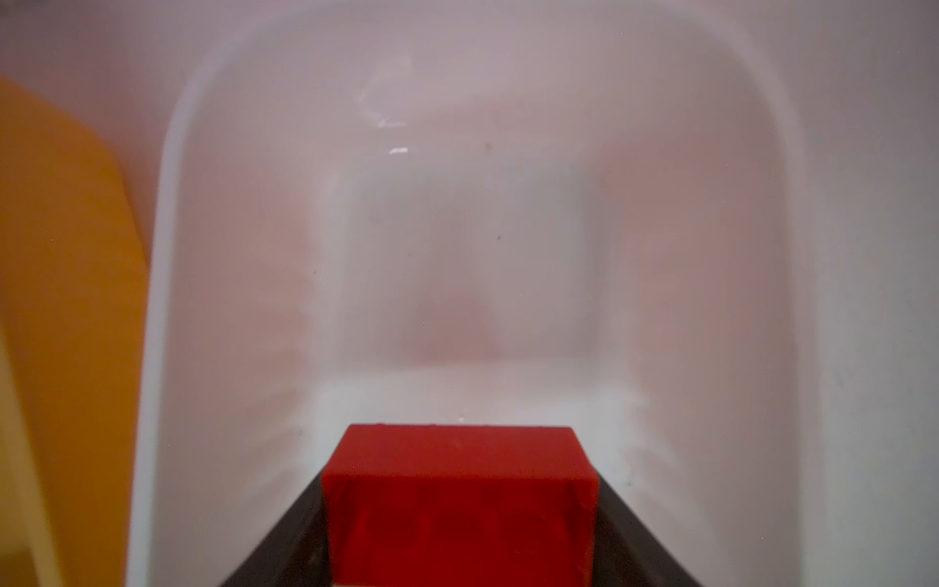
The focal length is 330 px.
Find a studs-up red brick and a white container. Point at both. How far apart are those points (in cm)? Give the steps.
Studs-up red brick: at (520, 487), depth ≈ 7.2 cm
White container: at (480, 216), depth ≈ 14.4 cm
Offset across the image ≈ 7.1 cm
Depth offset = 14.4 - 7.2 = 7.2 cm
Total distance = sqrt(offset across the image^2 + depth offset^2) = sqrt(7.1^2 + 7.2^2) = 10.1 cm
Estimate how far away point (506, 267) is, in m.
0.142
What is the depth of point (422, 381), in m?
0.142
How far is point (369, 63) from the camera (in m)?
0.106
